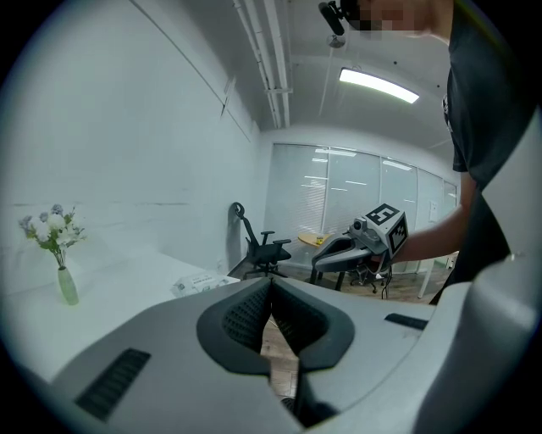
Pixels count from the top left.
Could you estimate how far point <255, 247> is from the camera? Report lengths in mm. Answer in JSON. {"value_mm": 1843}
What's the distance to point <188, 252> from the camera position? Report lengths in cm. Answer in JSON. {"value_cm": 105.2}
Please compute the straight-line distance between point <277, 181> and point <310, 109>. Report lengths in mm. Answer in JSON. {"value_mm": 1944}
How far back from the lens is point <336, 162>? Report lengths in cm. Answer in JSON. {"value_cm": 245.1}
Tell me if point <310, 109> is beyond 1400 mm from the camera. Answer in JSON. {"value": true}
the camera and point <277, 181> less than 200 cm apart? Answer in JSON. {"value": false}
